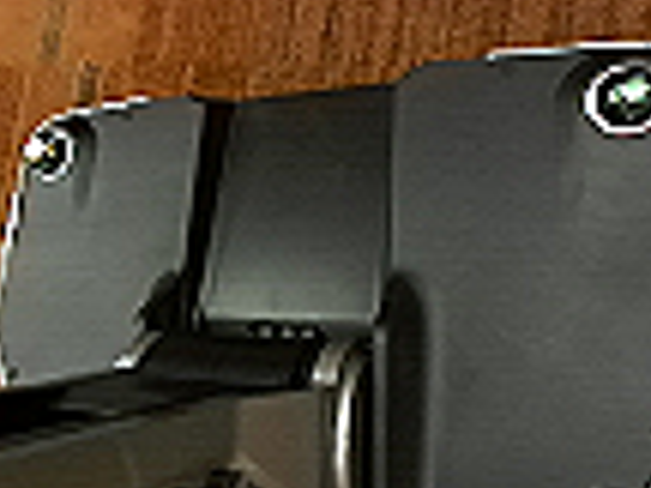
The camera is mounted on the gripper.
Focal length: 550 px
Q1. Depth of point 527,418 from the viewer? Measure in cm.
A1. around 36.7 cm

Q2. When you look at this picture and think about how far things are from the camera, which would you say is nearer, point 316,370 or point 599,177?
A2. point 316,370

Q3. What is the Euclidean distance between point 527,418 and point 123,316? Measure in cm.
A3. around 35.6 cm

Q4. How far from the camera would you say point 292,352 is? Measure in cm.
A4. around 35.1 cm

